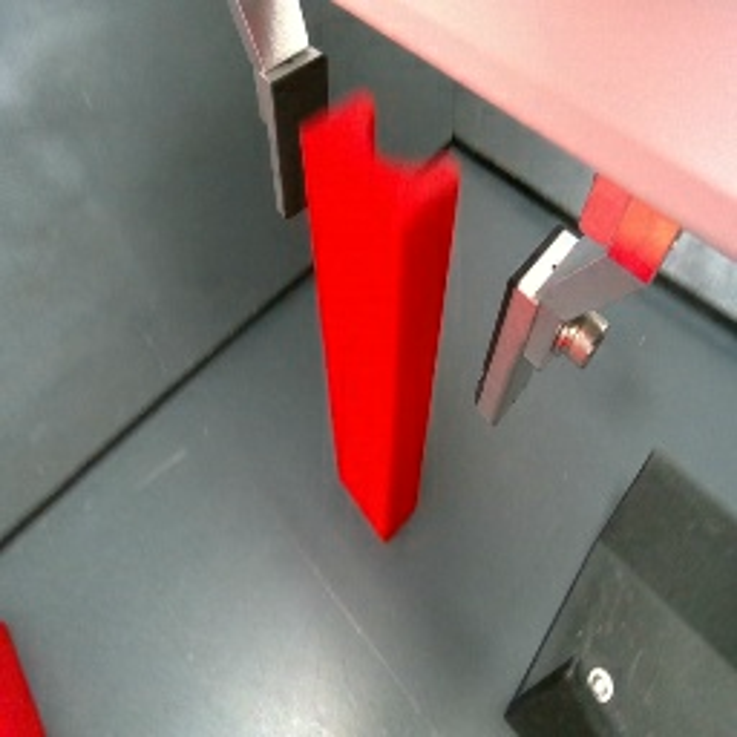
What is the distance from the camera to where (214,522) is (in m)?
0.230

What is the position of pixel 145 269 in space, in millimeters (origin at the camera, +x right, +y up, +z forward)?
(-119, 43, 249)

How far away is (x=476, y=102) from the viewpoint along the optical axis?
34.8 cm

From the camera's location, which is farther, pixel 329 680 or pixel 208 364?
pixel 208 364

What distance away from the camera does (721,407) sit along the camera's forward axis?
0.252 metres

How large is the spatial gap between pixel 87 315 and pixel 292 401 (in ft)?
0.371

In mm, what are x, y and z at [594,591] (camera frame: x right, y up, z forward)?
(106, -75, 203)

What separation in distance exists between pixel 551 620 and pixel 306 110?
0.626 feet

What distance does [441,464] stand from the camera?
9.49 inches

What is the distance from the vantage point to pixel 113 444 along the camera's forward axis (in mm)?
249

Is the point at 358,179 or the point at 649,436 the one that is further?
the point at 649,436

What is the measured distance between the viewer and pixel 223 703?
0.633 feet

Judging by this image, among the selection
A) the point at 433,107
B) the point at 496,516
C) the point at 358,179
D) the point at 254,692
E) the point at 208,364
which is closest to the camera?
the point at 358,179

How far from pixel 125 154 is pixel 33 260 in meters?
0.062

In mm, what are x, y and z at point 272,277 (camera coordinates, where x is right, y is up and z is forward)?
(-56, 45, 287)

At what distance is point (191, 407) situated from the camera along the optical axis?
0.261 meters

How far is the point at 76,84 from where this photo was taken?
229 millimetres

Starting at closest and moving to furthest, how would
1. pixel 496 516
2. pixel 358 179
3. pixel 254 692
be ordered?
1. pixel 358 179
2. pixel 254 692
3. pixel 496 516

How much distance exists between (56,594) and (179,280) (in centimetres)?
13.5

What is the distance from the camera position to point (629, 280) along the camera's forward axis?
0.085 metres

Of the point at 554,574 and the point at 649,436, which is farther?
the point at 649,436

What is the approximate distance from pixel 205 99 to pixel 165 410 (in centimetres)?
13.8
